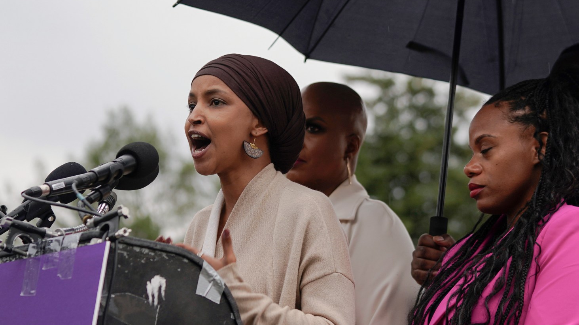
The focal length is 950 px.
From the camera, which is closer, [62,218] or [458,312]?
[458,312]

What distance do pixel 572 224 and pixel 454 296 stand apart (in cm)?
41

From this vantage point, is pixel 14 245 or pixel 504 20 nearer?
pixel 14 245

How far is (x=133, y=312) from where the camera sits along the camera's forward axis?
207 centimetres

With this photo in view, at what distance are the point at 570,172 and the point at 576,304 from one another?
522 millimetres

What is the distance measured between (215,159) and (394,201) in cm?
1528

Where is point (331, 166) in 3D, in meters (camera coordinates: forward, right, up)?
(4.11, 0.18, -0.02)

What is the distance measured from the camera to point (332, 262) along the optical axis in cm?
291

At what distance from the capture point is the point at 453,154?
19.6 metres

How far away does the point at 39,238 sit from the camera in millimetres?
2231

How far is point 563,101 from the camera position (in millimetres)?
3071

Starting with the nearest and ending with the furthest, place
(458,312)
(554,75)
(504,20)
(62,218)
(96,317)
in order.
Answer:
(96,317), (458,312), (554,75), (504,20), (62,218)

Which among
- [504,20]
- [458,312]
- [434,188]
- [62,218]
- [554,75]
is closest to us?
[458,312]

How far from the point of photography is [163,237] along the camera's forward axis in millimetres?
2640

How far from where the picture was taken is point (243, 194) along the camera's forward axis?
3.10 m

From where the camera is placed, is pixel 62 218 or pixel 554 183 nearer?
pixel 554 183

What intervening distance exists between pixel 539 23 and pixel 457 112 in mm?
15581

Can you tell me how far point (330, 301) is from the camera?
283 cm

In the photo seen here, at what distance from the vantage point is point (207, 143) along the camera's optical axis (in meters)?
3.07

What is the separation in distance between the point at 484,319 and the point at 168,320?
100 cm

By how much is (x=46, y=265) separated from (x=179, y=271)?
29 centimetres

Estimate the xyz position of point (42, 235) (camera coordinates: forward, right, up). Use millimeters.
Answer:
(2237, -576, -171)

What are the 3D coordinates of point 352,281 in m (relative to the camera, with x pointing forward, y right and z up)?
(2.96, 0.20, -0.37)
